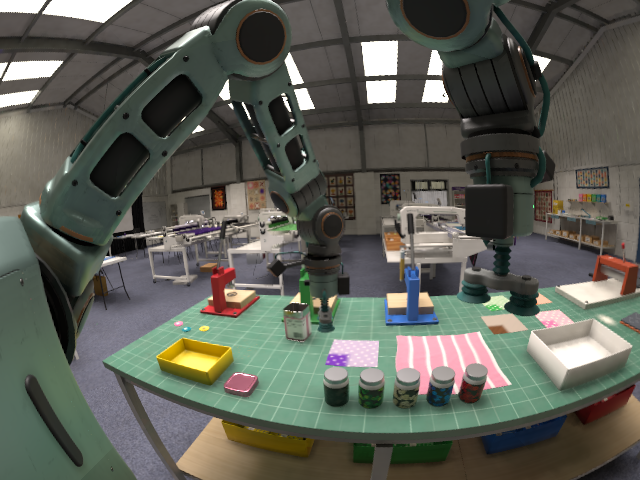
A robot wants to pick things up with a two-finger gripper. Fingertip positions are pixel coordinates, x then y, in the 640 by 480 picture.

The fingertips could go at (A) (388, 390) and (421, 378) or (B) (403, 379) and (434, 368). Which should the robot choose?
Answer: A

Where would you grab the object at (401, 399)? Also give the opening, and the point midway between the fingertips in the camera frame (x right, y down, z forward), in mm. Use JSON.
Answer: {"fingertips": [[390, 384], [423, 386]], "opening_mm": 75, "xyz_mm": [191, 321, 498]}

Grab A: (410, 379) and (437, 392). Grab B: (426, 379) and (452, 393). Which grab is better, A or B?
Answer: B

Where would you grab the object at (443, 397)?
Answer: [[425, 381], [458, 386]]

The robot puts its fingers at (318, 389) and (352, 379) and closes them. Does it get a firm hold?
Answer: Yes

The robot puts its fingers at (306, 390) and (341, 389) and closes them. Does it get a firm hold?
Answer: No

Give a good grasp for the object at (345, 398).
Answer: [[319, 385], [353, 383]]

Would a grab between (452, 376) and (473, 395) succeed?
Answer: No

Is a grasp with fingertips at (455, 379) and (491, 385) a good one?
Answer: Yes

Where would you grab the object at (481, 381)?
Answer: [[458, 378], [489, 383]]

